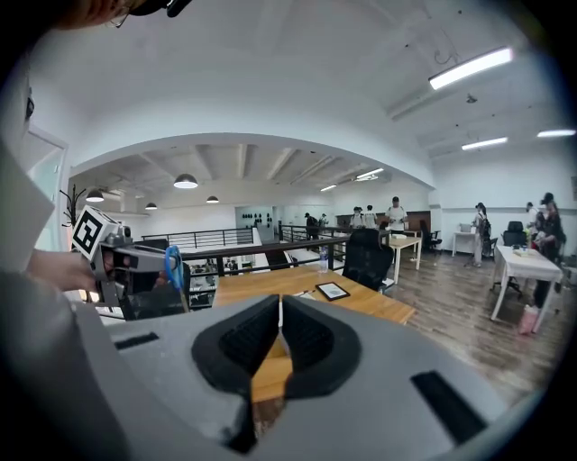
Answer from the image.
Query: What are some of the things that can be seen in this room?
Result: Tables, office chairs, people, railings, ceiling lights
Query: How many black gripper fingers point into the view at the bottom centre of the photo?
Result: Two
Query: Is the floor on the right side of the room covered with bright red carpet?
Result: No, the floor there is a brownish-grey wood-look surface.
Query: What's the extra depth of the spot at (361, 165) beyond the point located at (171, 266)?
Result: Approx. 14.2 ft.
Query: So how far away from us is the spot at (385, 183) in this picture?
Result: Approx. 15.1 ft.
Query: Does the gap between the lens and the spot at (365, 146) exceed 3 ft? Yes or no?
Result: Yes.
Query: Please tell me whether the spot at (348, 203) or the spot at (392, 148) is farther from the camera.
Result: The spot at (348, 203).
